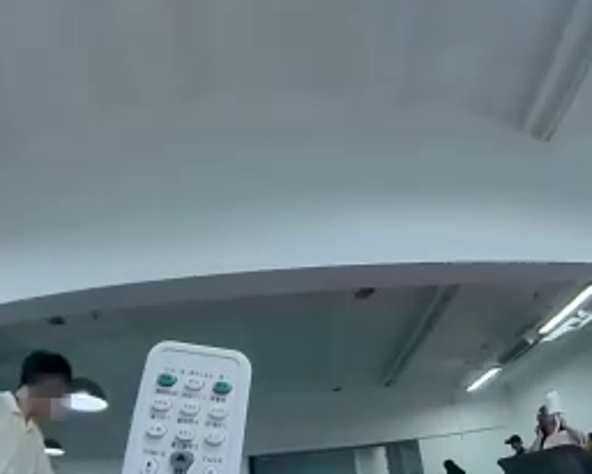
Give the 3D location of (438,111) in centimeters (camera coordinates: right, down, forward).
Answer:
(113.6, -106.9, 281.2)

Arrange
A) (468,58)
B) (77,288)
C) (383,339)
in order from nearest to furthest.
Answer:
1. (77,288)
2. (468,58)
3. (383,339)

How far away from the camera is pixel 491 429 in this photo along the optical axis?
544.7 cm

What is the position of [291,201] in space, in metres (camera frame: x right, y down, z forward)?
(-0.027, -0.210, 2.093)

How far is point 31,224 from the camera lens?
210.3 centimetres

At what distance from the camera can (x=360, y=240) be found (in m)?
1.886

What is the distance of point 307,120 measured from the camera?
8.649ft

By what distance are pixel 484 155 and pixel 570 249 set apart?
919 millimetres

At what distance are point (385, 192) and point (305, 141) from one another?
68.7 centimetres

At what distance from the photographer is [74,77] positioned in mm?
2412

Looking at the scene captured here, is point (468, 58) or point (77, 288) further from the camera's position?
point (468, 58)

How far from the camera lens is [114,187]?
224.0 centimetres

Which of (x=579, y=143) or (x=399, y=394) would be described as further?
(x=399, y=394)

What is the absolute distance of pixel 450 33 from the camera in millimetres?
2398

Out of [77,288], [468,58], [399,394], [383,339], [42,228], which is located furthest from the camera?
[399,394]

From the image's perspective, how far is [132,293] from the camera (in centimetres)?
178.9

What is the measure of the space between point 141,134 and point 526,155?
9.522 feet

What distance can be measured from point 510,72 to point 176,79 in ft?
8.234

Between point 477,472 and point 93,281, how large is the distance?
22.455ft

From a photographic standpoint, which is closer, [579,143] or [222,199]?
[222,199]

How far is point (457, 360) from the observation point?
5.614 metres

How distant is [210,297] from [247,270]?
29.5 cm

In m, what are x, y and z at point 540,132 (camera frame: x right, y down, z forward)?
(2.021, -1.003, 2.685)
